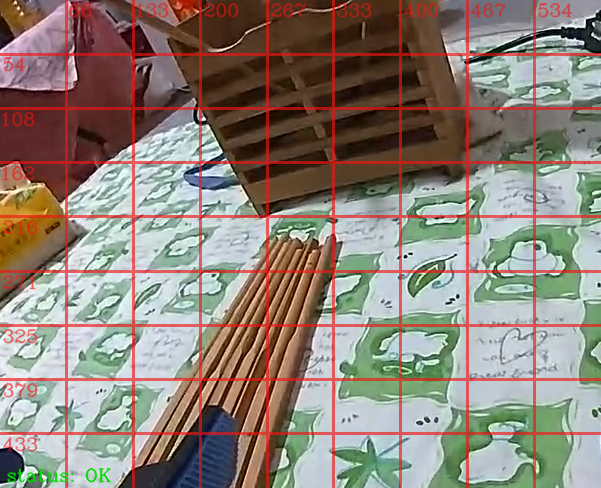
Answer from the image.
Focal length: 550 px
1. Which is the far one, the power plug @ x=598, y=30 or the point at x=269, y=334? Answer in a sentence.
In this photo, of the power plug @ x=598, y=30 and the point at x=269, y=334, the more distant one is the power plug @ x=598, y=30.
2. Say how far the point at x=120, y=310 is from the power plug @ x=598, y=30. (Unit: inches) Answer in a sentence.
Going straight from the point at x=120, y=310 to the power plug @ x=598, y=30 covers 16.1 inches.
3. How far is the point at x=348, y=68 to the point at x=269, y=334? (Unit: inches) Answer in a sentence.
Going straight from the point at x=348, y=68 to the point at x=269, y=334 covers 5.8 inches.
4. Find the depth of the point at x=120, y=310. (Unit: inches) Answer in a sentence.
The point at x=120, y=310 sits 13.5 inches from the camera.
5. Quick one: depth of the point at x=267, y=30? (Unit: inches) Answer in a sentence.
The point at x=267, y=30 is at a depth of 11.3 inches.
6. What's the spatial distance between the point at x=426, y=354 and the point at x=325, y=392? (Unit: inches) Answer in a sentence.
The point at x=426, y=354 and the point at x=325, y=392 sit about 1.7 inches from each other.
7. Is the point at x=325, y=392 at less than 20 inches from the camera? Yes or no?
Yes.
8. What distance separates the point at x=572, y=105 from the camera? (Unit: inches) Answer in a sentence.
The estimated depth of the point at x=572, y=105 from the camera is 12.1 inches.
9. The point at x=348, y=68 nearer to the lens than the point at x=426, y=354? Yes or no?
No.
